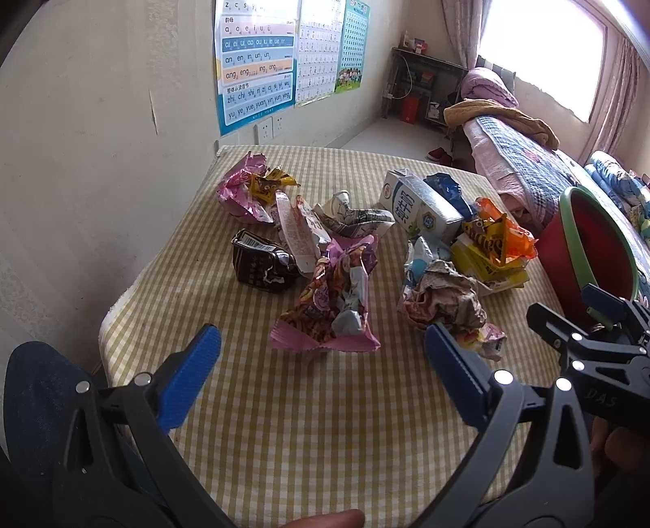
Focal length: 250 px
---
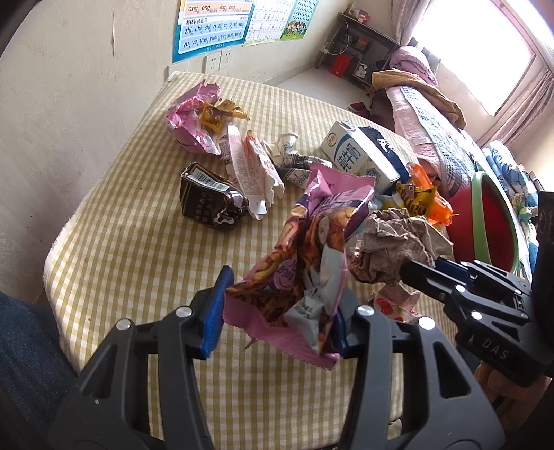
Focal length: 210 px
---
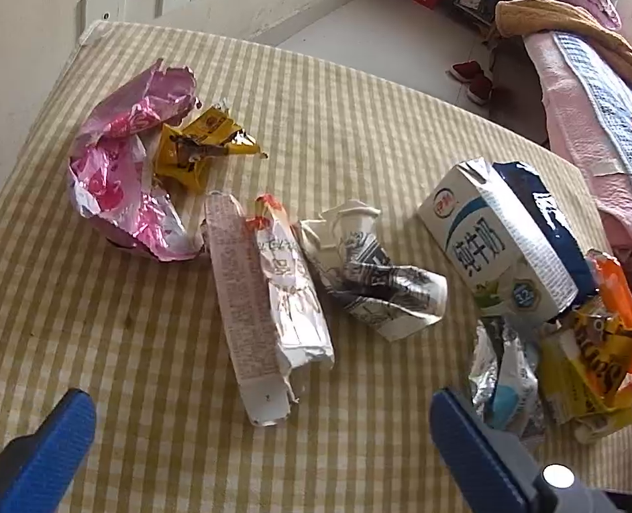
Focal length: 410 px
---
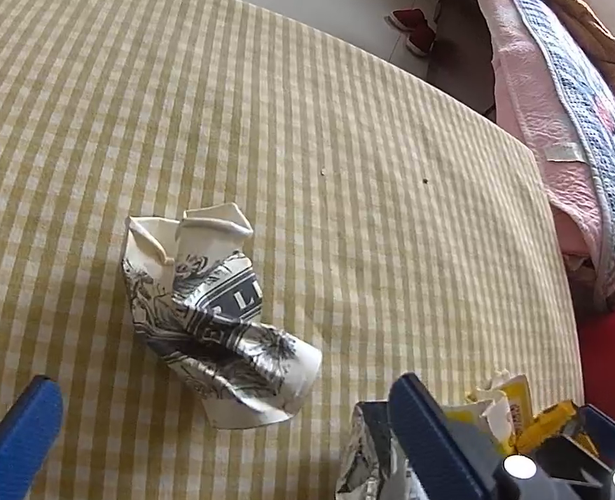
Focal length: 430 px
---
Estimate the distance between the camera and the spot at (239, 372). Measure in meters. Looks like 0.132 metres.
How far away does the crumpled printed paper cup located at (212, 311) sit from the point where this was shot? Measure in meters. Approximately 0.131 metres.
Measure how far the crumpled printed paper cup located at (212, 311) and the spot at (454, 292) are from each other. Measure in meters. About 0.168 metres, straight-line.
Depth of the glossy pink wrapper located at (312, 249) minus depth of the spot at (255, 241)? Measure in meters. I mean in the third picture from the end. Around -0.103 metres, I think.
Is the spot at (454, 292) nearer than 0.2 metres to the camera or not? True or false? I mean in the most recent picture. false
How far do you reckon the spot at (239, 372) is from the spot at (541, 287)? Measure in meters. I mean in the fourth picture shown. That's roughly 0.275 metres.
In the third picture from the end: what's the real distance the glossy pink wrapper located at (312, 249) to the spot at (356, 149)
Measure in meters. Close to 0.207 metres.
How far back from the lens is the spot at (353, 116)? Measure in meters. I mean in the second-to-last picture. 0.321 metres.
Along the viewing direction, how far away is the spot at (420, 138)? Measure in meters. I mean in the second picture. It's about 0.484 metres away.
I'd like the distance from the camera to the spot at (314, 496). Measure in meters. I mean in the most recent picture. Looks like 0.160 metres.
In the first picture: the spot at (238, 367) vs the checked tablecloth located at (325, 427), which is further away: The spot at (238, 367) is the farther one.
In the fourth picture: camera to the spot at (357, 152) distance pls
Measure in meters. The camera is 0.256 metres from the spot at (357, 152).
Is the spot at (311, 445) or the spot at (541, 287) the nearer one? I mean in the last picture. That would be the spot at (311, 445).
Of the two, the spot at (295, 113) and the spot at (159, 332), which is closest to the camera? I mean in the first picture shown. The spot at (159, 332) is in front.
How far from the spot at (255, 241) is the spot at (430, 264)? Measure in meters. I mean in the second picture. roughly 0.155 metres
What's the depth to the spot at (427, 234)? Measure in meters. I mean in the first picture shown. Maybe 0.262 metres.
